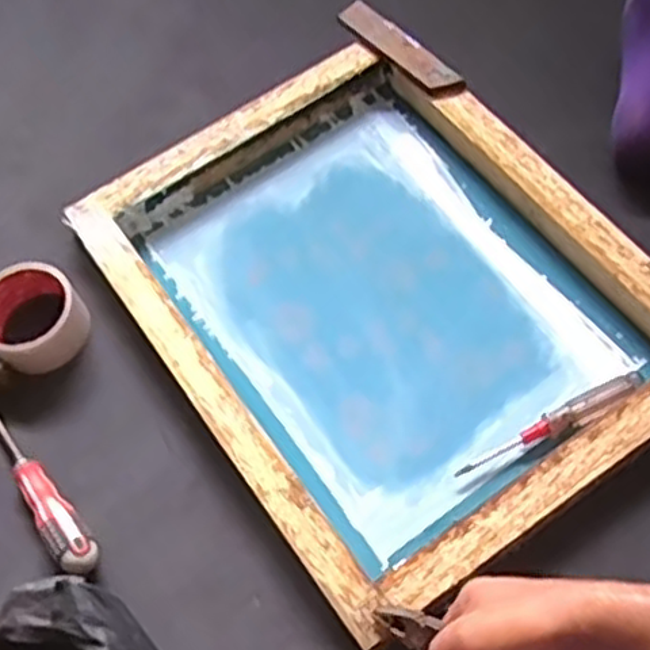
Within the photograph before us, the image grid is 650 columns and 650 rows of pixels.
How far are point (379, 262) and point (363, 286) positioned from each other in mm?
30

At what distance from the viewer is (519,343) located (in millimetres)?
717

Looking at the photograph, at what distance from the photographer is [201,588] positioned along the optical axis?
64.0cm

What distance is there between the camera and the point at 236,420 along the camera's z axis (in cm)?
68.1

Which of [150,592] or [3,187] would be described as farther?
[3,187]

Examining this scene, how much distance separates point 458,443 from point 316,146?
1.083ft

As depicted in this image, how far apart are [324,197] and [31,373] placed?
0.304 m

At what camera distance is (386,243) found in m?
0.778

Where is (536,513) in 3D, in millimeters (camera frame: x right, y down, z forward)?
(154, 137, 614)

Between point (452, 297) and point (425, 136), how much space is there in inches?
7.03

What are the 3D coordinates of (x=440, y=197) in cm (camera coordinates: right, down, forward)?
(10.7, -11.8, 79.5)

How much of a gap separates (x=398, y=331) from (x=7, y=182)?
424mm

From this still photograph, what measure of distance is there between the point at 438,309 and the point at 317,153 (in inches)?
8.17

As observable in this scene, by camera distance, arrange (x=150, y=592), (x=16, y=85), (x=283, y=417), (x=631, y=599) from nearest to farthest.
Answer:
(x=631, y=599), (x=150, y=592), (x=283, y=417), (x=16, y=85)

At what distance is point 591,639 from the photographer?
46.2 cm

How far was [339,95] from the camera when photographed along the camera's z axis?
33.53 inches

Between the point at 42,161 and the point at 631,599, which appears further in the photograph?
the point at 42,161

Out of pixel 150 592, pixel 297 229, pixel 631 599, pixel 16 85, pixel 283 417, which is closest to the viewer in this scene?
pixel 631 599

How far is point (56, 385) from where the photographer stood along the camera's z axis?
29.00 inches

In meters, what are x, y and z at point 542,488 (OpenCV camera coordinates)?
(0.159, 0.119, 0.621)

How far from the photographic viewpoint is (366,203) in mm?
797

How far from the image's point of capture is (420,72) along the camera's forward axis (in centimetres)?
81.8

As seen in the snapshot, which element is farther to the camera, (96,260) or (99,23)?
(99,23)
